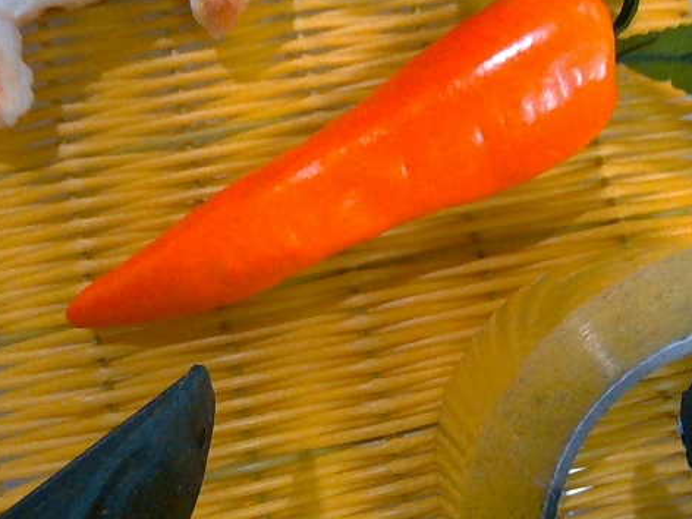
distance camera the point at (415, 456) It's roughly 14.7 cm from the lens.
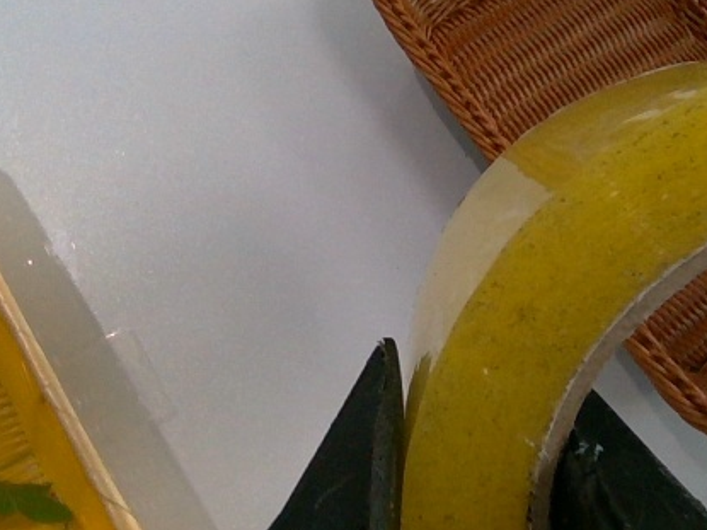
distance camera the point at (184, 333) It's roughly 39.2 cm from the lens.
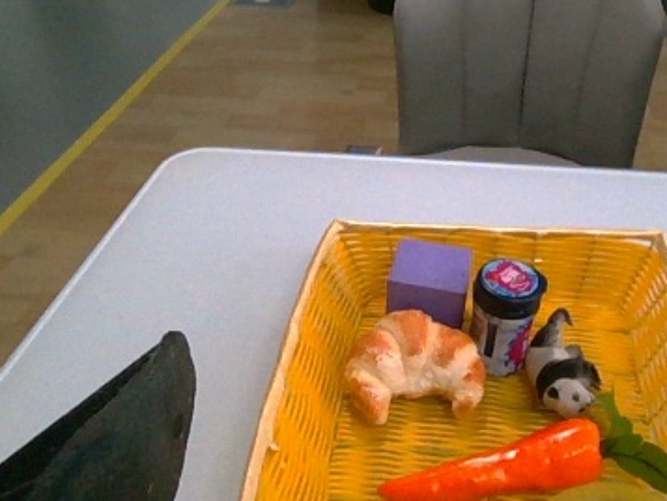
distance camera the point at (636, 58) It's roughly 105.2 cm from the lens.
